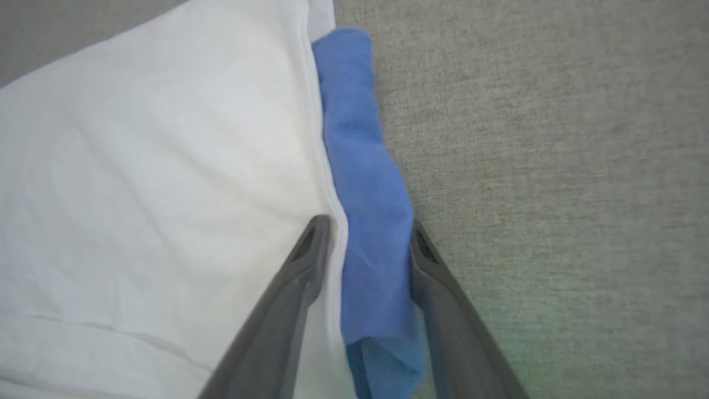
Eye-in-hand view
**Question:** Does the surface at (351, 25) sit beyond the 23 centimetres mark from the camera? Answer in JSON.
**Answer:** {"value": false}

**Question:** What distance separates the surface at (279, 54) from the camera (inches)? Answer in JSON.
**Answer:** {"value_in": 4.7}

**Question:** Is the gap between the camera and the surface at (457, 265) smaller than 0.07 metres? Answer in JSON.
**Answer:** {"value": false}

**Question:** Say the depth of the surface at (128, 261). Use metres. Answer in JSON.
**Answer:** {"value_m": 0.132}

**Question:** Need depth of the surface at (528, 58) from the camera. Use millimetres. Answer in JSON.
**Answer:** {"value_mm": 89}

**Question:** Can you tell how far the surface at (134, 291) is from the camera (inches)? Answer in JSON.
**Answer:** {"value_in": 5.1}

